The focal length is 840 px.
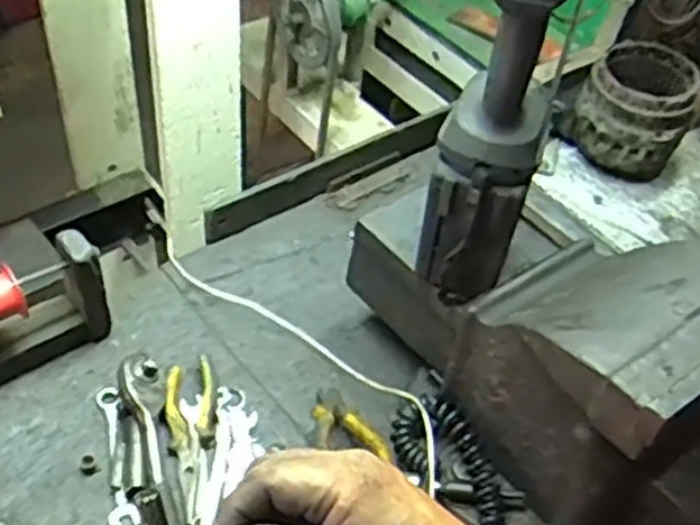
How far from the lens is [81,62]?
47.90 inches

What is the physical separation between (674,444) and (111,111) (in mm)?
973

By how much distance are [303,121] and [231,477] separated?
2.295 ft

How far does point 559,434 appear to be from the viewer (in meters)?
0.66

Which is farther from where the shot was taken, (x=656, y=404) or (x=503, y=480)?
(x=503, y=480)

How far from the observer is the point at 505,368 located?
2.224ft

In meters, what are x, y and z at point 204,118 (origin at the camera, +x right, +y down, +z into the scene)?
(-0.175, -0.170, 1.020)

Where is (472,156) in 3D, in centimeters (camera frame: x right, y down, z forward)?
(9.1, -7.8, 64.2)

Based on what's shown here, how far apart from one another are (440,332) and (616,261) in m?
0.17

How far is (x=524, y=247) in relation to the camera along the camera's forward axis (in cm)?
107.1

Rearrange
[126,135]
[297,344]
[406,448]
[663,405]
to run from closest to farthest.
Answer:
1. [663,405]
2. [406,448]
3. [297,344]
4. [126,135]

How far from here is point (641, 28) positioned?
3.614 ft

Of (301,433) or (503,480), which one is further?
(301,433)

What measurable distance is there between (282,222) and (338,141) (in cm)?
32.8

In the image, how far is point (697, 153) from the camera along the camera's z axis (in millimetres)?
1155

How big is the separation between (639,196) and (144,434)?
679 mm

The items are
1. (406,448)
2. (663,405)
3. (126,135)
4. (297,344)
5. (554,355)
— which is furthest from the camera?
(126,135)

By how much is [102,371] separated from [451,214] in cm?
39.6

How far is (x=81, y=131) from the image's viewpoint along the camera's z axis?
130.1cm

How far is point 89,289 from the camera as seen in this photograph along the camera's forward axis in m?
0.80

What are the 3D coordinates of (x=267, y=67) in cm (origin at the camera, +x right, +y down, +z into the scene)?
(-12.5, -28.9, 129.0)

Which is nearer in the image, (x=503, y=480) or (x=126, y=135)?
(x=503, y=480)

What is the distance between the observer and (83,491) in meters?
0.73
